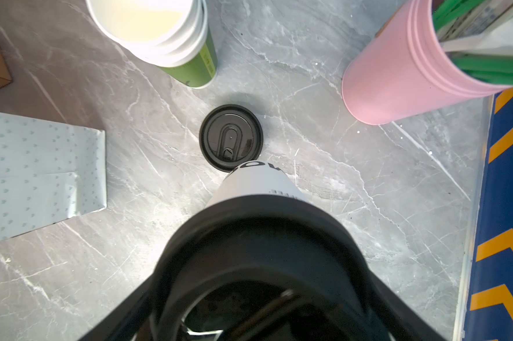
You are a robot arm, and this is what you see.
Input: Give the horizontal offset in the image from the fingertips to the black lid @ <231, 134>. Roughly is fine.
Output: Left: 45 millimeters
Input: Guess how far the black lid @ <231, 134> is from the lens. Roughly is fine.
Output: Around 264 millimeters
Input: I'm the arm. In my wrist camera, how far is the black lid @ <231, 134> above or below where I'm pointing? Roughly is fine.
Output: Up: 3 millimeters
